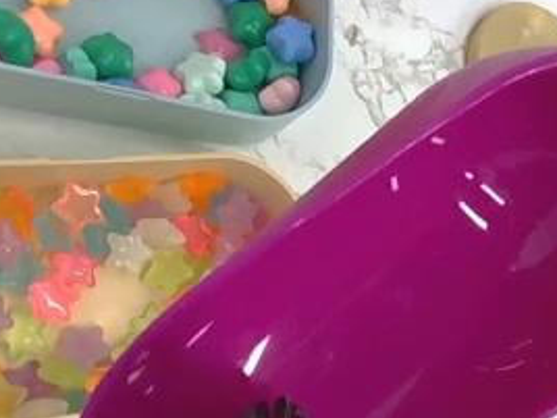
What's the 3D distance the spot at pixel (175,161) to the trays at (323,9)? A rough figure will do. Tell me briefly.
The distance is about 11 cm.
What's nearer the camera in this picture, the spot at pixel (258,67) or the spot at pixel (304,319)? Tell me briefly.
Going with the spot at pixel (304,319).
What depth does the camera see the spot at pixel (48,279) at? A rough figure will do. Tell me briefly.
Roughly 33 cm from the viewpoint.
